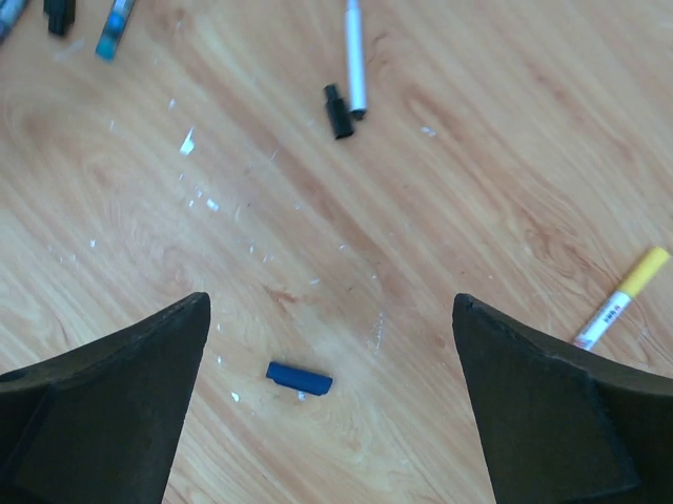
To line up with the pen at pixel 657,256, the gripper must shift right.
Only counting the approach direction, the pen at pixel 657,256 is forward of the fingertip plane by 0.098 metres.
